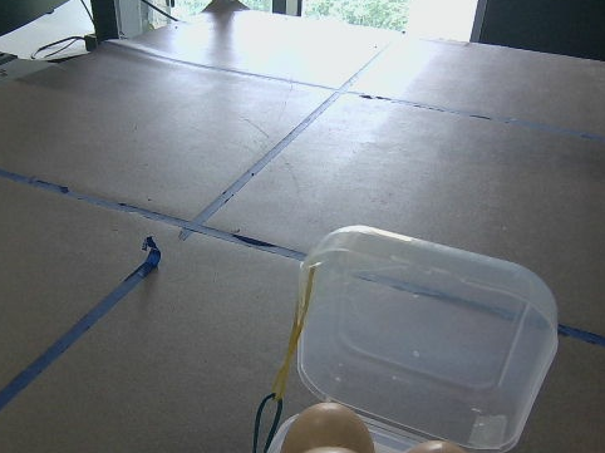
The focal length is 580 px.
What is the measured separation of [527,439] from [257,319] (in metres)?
0.181

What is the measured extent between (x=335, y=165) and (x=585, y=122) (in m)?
0.381

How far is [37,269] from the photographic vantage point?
42.9 cm

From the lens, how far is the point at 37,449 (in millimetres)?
299

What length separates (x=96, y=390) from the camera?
336mm

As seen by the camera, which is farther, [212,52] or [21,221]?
[212,52]

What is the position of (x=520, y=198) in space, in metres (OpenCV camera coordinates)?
(0.214, -0.027, 0.579)

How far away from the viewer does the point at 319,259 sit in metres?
0.243

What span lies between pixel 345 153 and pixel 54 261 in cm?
33.1

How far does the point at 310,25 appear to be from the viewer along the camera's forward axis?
3.749 feet

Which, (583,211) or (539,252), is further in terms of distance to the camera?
(583,211)

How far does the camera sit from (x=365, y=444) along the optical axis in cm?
24.4

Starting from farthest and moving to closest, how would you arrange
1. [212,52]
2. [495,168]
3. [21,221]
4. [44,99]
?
[212,52], [44,99], [495,168], [21,221]

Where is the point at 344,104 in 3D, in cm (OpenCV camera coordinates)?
(5.6, -16.2, 77.8)

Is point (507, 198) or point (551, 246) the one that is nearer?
point (551, 246)

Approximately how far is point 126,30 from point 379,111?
594mm

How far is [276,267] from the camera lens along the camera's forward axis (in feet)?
1.485

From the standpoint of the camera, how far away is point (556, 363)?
0.384m

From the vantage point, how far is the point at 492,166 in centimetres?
64.3

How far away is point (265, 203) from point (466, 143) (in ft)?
0.939

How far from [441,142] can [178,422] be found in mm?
484

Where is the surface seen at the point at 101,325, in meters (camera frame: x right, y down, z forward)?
(-0.134, 0.066, 0.383)

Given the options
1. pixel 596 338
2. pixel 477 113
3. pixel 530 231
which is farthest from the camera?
pixel 477 113
